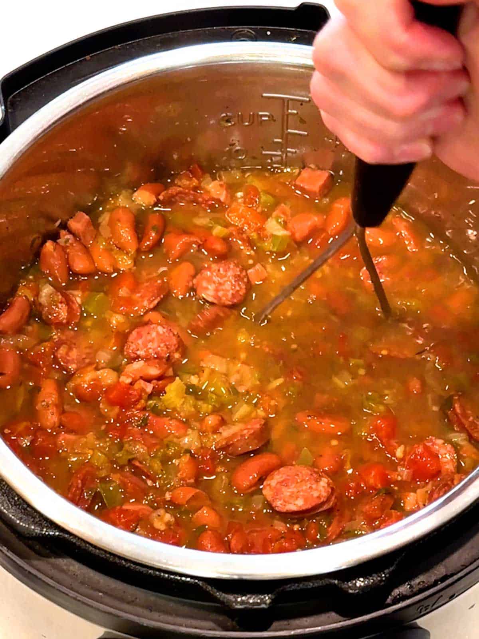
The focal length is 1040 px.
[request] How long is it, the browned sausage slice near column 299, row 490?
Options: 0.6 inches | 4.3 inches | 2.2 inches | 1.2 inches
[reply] 1.2 inches
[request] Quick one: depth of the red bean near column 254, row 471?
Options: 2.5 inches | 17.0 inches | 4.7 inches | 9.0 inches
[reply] 17.0 inches
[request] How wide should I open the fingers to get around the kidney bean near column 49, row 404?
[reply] 0.4 inches
